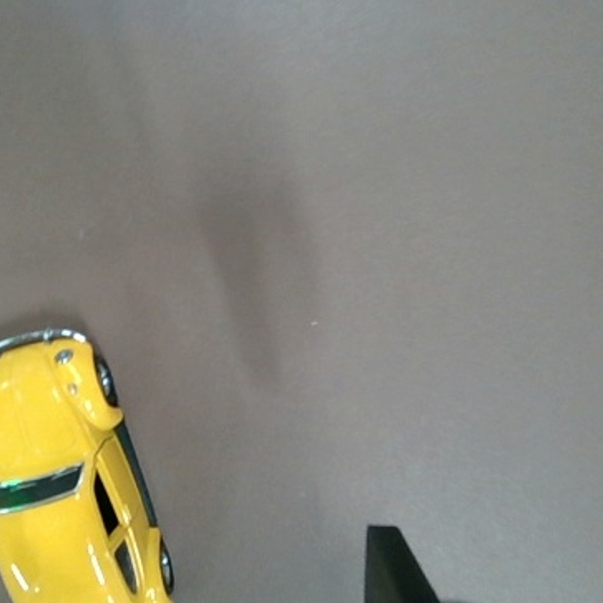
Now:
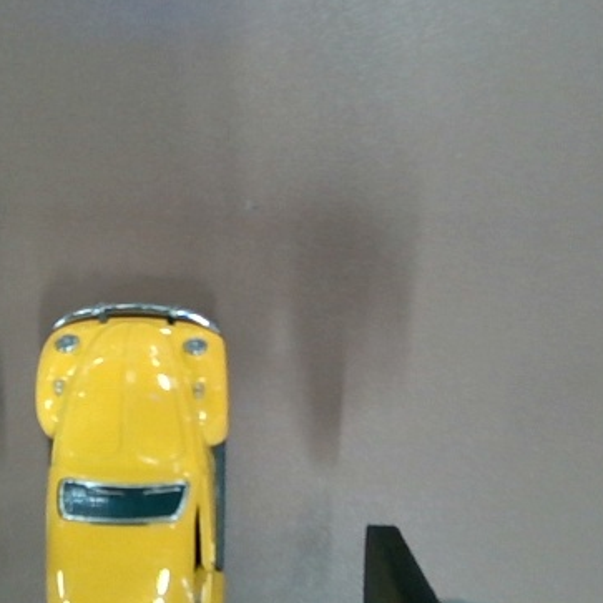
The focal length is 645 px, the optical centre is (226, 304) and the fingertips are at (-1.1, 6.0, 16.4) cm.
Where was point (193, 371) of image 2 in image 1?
[67, 376]
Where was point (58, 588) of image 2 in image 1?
[7, 566]
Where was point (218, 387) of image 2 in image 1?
[89, 382]
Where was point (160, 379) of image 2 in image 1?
[41, 390]
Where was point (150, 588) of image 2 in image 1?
[72, 549]
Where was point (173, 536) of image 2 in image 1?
[79, 504]
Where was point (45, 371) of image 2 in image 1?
out of view
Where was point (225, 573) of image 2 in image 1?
[158, 526]
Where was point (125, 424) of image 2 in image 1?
[24, 431]
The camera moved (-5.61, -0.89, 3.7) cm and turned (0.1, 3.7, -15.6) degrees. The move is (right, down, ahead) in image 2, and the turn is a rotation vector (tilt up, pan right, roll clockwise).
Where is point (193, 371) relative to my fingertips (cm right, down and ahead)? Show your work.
Same point in image 1: (67, 376)
Lens distortion: small
Corrected for the turn = (67, 376) rotated by (-0.1, -3.7, 15.6) degrees = (8, 327)
Parallax in x = 8 - 193 = -185 px
Pixels from centre = 8 - 226 = -218 px
Depth = (focal length * move right - pixels from centre * move ahead) / parallax = (645 * (-5.61) - (-218) * 3.7) / (-185) = (-3618.45 - (-806.6)) / (-185) = -2811.85 / (-185) = 15.2 cm
Right of the camera = (x - centre x) * depth / focal length = (193 - 226) * 15.2 / 645 = -0.8 cm
Down from the camera = (y - centre y) * depth / focal length = (371 - 304) * 15.2 / 645 = 1.6 cm
From the fingertips = (right, down, depth) - fingertips = (-0.8, 1.6, 15.2) - (-1.1, 6.0, 16.4) = (0.3, -4.4, -1.2) cm
Would the fingertips close on that exact spot? no
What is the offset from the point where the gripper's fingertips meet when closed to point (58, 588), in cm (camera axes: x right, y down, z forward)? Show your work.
Same point in image 1: (7, 566)
Lens distortion: small
Corrected for the turn = (7, 566) rotated by (-0.1, -3.7, 15.6) degrees = (-105, 498)
Parallax in x = -105 - 58 = -163 px
Pixels from centre = -105 - 226 = -331 px
Depth = (focal length * move right - pixels from centre * move ahead) / parallax = (645 * (-5.61) - (-331) * 3.7) / (-163) = (-3618.45 - (-1224.7)) / (-163) = -2393.75 / (-163) = 14.7 cm
Right of the camera = (x - centre x) * depth / focal length = (58 - 226) * 14.7 / 645 = -3.8 cm
Down from the camera = (y - centre y) * depth / focal length = (588 - 304) * 14.7 / 645 = 6.5 cm
From the fingertips = (right, down, depth) - fingertips = (-3.8, 6.5, 14.7) - (-1.1, 6.0, 16.4) = (-2.7, 0.5, -1.7) cm
Would the fingertips close on that exact spot? maybe
